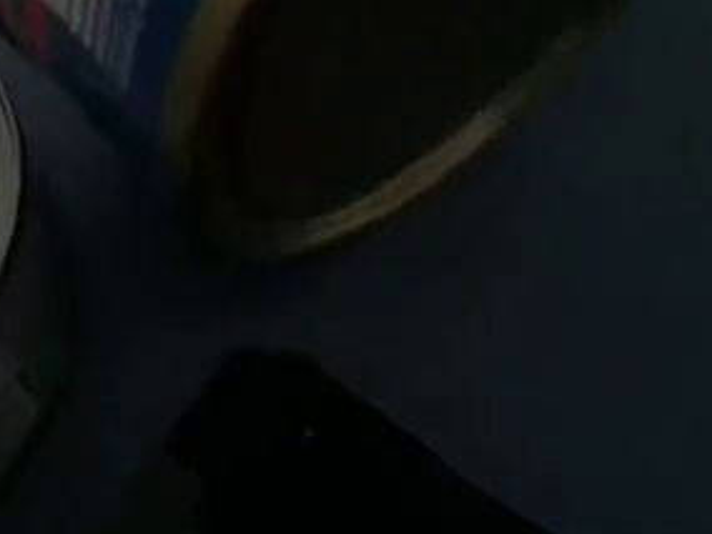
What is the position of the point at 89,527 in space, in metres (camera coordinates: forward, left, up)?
(0.103, 0.035, -0.034)

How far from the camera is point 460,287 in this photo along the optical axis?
123mm

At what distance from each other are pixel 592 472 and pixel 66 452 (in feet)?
0.227

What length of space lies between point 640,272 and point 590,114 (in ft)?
0.096

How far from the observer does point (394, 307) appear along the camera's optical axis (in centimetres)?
12.1

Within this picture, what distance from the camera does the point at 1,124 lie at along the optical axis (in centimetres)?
9.8

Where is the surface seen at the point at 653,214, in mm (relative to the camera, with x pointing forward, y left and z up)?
(130, -43, 8)

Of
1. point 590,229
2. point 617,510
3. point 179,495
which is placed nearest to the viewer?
point 179,495

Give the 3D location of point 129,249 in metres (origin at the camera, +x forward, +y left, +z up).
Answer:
(0.124, 0.036, 0.003)

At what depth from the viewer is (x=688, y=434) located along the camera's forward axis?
0.374ft

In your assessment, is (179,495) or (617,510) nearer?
(179,495)

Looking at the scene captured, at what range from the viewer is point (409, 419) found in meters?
0.113

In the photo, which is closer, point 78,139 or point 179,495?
point 179,495

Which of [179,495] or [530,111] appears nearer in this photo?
[179,495]

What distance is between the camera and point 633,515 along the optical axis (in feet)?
0.355

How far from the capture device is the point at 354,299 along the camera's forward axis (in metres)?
0.121

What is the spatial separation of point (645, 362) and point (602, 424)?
0.011 m

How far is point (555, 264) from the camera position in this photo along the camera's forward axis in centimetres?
12.6

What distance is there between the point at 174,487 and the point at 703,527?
7.1 centimetres

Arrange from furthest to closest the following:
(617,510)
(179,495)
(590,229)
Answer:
(590,229) → (617,510) → (179,495)

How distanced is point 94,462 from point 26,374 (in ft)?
0.053

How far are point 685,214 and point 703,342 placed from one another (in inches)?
0.82

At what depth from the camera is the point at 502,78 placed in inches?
5.06
